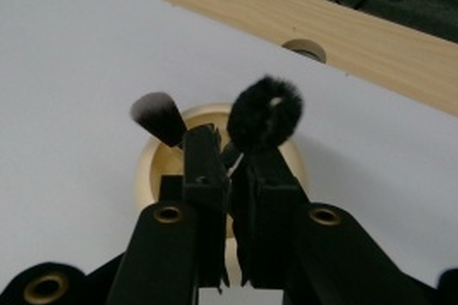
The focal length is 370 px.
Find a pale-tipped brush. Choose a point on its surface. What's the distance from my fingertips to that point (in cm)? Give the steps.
Where the fingertips would meet: at (215, 155), depth: about 11.2 cm
Pale-tipped brush: at (156, 117), depth: about 20.4 cm
Ahead = object depth - fingertip depth = 20.4 - 11.2 = 9.2 cm
Right of the fingertips: about -2.5 cm
Down from the fingertips: about -1.4 cm
Total distance = sqrt(ahead^2 + right^2 + down^2) = sqrt(9.2^2 + (-2.5)^2 + (-1.4)^2) = 9.6 cm
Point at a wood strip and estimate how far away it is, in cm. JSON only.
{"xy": [340, 24], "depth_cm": 39.2}
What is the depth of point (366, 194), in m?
0.284
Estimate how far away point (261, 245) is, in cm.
7.8
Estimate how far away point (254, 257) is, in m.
0.078
